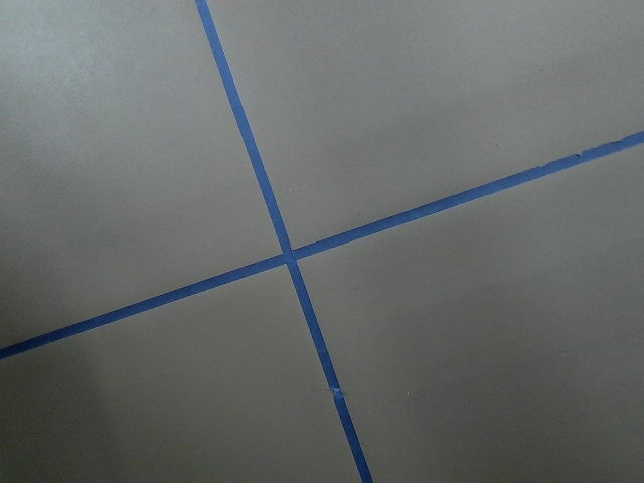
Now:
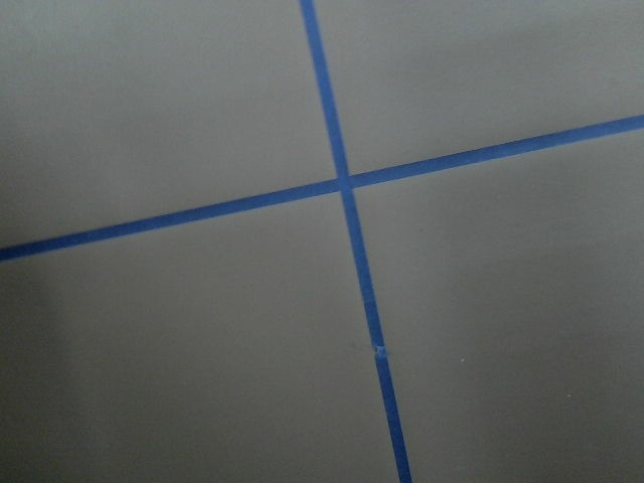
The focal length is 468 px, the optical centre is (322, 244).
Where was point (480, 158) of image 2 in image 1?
[396, 223]
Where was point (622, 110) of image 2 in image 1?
[508, 169]
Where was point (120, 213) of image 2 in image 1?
[116, 301]
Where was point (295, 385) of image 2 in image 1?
[271, 429]
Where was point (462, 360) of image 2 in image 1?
[408, 394]
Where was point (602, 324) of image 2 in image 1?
[524, 351]
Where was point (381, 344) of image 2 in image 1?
[337, 387]
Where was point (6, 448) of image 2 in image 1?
out of view
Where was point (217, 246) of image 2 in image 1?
[194, 318]
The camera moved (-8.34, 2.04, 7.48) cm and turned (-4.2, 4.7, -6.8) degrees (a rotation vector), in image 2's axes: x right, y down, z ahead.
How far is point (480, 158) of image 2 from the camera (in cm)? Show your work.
In image 1: (396, 223)
Lens distortion: small
Without the rotation = (396, 223) rotated by (4.2, -4.7, 6.8) degrees = (361, 196)
Parallax in x = 361 - 480 = -119 px
Pixels from centre = 361 - 322 = 39 px
Depth = (focal length * move right - pixels from centre * move ahead) / parallax = (468 * (-8.34) - 39 * 7.48) / (-119) = (-3903.12 - 291.72) / (-119) = -4194.84 / (-119) = 35.3 cm
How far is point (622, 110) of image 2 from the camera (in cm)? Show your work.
In image 1: (508, 169)
Lens distortion: small
Without the rotation = (508, 169) rotated by (4.2, -4.7, 6.8) degrees = (476, 156)
Parallax in x = 476 - 622 = -146 px
Pixels from centre = 476 - 322 = 154 px
Depth = (focal length * move right - pixels from centre * move ahead) / parallax = (468 * (-8.34) - 154 * 7.48) / (-146) = (-3903.12 - 1151.92) / (-146) = -5055.04 / (-146) = 34.6 cm
